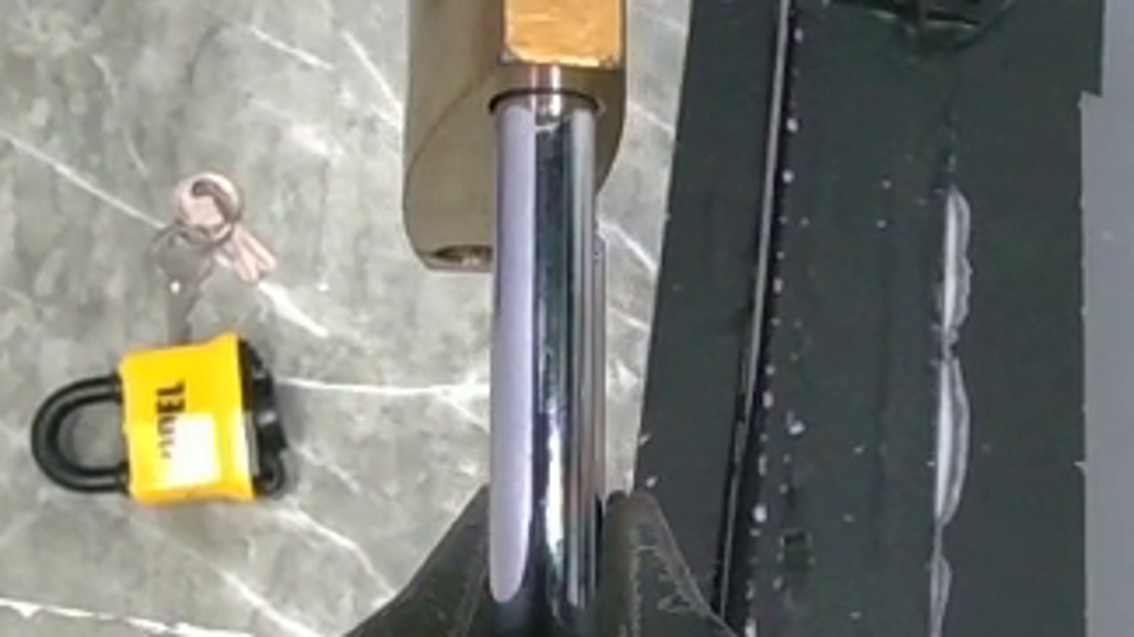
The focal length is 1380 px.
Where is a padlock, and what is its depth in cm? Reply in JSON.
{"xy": [201, 421], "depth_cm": 38.7}
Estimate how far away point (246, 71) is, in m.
0.452
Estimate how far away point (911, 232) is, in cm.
48.6
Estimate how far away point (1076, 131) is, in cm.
51.4
